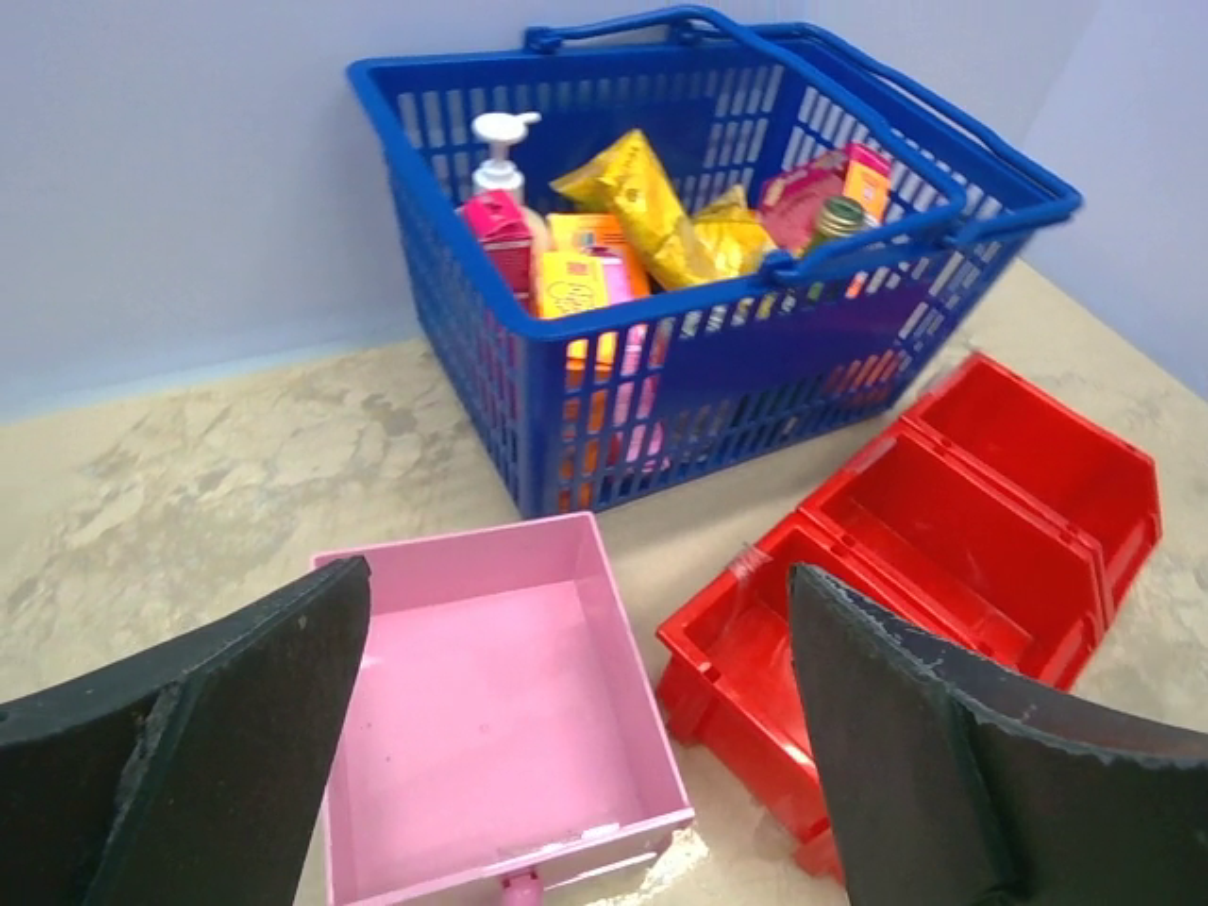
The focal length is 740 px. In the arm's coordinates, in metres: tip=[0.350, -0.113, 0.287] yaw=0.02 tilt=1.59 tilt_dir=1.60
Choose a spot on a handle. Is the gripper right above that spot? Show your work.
Handle: at (782, 268)
Going straight down, the gripper lands at: (540, 857)
Gap right in the image ≈ 0.098 m
Gap up in the image ≈ 0.226 m
Image right, in the arm's axes = (cos(yaw), sin(yaw)) = (cos(0.02), sin(0.02)) = (1.000, 0.020)
Image up, in the arm's axes = (-sin(yaw), cos(yaw)) = (-0.020, 1.000)
Move = gap right × image right + gap up × image up = 0.098 × (1.000, 0.020) + 0.226 × (-0.020, 1.000) = (0.093, 0.228) m
Goal = tip + move = (0.350, -0.113) + (0.093, 0.228) = (0.443, 0.115) m
Length of the move = √(0.093² + 0.228²) = 0.246 m
Lined up (within 0.02 m)? 0.246 ≥ 0.02, so no
